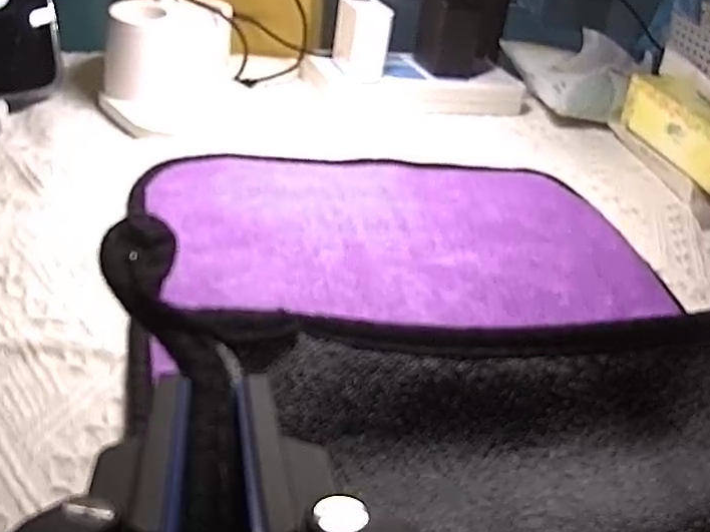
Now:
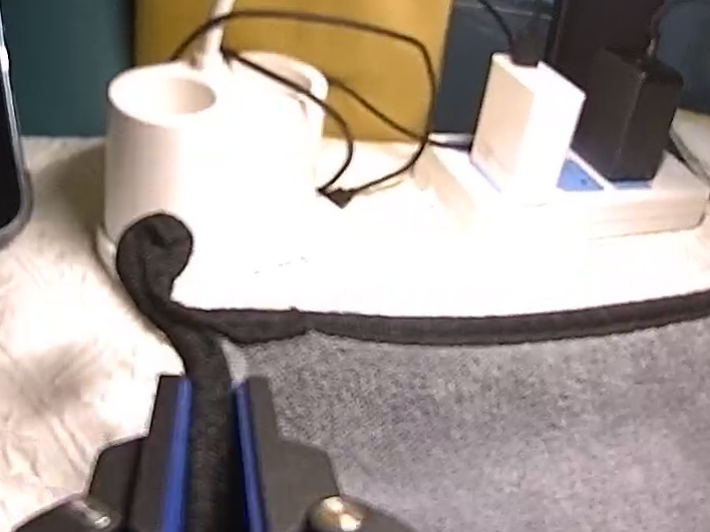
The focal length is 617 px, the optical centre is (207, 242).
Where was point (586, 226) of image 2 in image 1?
[415, 103]
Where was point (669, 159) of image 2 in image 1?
[496, 70]
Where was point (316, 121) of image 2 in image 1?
[225, 29]
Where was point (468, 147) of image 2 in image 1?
[331, 54]
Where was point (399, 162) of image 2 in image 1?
[287, 65]
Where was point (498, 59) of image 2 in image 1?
out of view
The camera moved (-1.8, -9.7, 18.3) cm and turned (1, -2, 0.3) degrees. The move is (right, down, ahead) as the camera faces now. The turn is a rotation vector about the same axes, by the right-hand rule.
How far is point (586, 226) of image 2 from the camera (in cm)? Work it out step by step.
In image 1: (415, 103)
Lens distortion: too large to triangulate
Depth ≈ 27.7 cm
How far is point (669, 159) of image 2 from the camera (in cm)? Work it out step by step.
In image 1: (496, 70)
Lens distortion: too large to triangulate
Depth ≈ 31.7 cm
